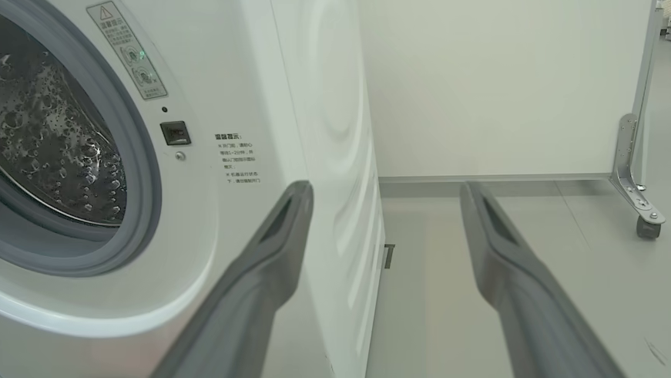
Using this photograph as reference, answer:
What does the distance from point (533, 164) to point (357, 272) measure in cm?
62.2

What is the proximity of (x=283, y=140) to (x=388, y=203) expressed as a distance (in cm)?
83.5

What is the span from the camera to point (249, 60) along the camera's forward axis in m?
0.29

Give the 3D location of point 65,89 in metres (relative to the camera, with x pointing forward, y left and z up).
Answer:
(0.436, 0.298, 0.110)

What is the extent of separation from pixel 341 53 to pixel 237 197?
29.9 centimetres

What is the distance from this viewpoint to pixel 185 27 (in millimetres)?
286

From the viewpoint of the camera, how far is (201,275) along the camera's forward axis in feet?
1.37

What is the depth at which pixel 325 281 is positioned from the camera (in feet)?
1.41

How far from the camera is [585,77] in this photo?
817 mm

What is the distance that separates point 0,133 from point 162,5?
0.36m

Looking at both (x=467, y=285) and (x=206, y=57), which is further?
(x=467, y=285)

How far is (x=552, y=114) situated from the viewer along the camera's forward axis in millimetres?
873

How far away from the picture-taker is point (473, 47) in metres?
0.84

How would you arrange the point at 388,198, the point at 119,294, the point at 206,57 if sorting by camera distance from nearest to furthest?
the point at 206,57, the point at 119,294, the point at 388,198

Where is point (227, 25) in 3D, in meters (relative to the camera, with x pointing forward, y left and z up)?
(0.280, 0.078, 0.119)

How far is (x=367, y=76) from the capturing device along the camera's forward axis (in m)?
0.93

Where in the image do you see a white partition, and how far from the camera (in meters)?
(495, 20), 0.806 meters

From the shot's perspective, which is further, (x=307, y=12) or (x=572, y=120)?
(x=572, y=120)

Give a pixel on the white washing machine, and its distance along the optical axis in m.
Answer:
(310, 35), 0.406 m
